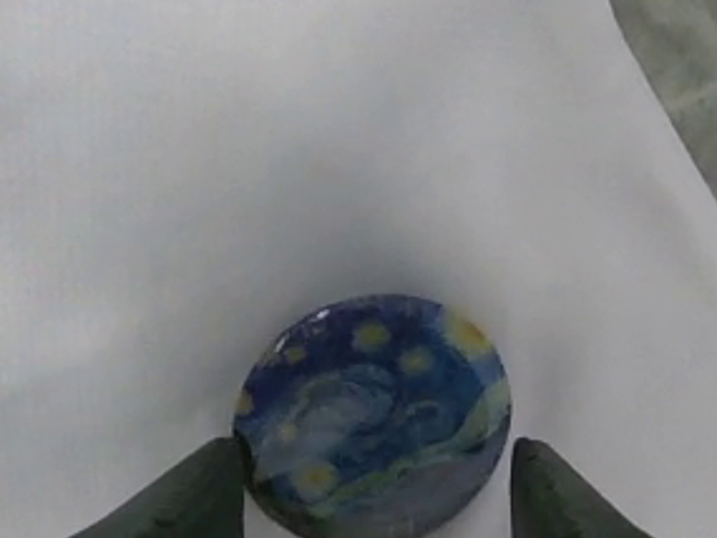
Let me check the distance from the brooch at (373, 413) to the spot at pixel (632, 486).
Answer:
55 mm
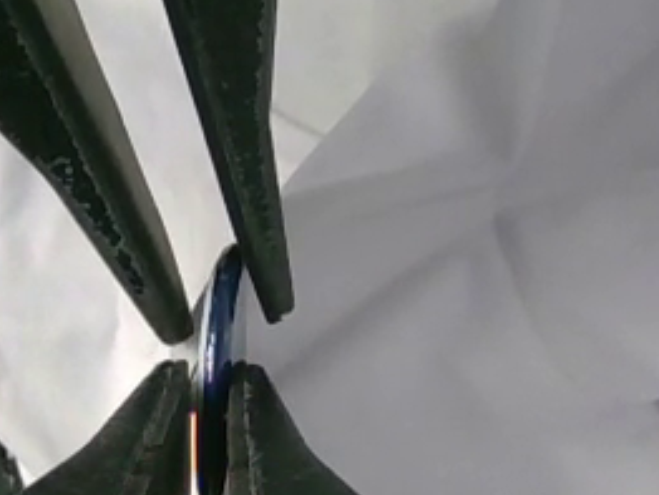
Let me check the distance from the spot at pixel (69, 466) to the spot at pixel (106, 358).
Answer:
267 mm
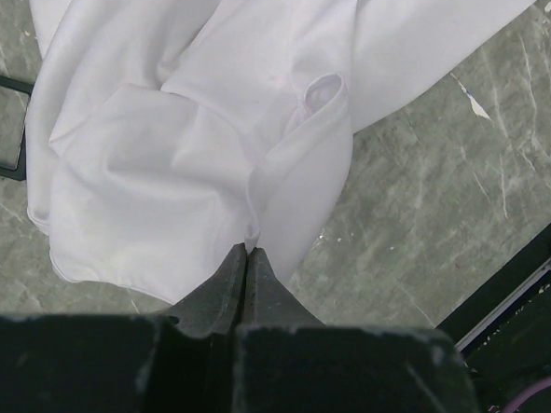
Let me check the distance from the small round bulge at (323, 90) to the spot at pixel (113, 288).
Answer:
219 mm
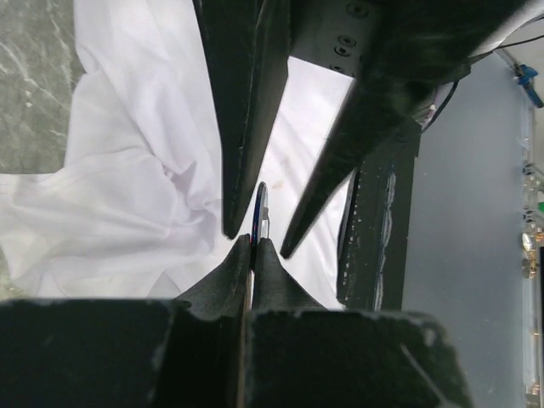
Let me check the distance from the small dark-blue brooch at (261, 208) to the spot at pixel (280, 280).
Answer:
59 mm
